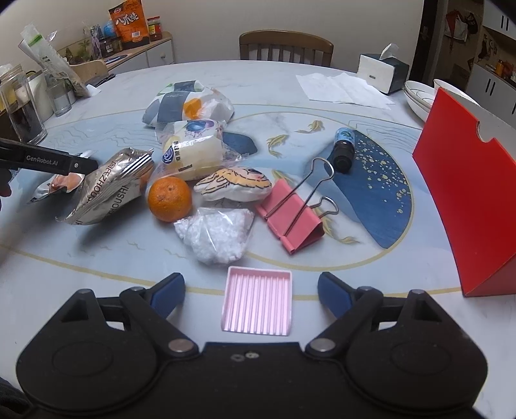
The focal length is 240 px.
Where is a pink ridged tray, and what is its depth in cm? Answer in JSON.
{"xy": [258, 303], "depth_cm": 14.9}
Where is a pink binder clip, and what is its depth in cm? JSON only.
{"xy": [290, 219], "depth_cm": 17.5}
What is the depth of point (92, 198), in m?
0.16
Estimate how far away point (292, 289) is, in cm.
15.7
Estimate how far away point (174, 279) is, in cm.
12.2
